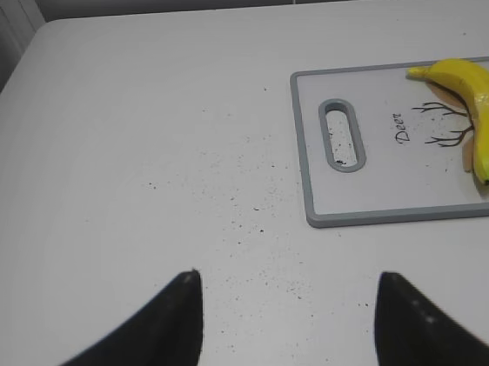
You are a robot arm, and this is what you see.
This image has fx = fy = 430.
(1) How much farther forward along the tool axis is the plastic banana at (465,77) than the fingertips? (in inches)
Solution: approx. 14.9 inches
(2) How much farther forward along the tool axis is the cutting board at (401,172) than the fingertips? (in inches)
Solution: approx. 11.9 inches
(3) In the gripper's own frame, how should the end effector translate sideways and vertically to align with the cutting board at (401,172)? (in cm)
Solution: right: 11.5 centimetres and down: 5.9 centimetres
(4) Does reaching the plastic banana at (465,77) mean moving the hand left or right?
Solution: right
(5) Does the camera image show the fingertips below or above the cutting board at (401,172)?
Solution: below
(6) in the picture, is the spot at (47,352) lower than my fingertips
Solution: yes
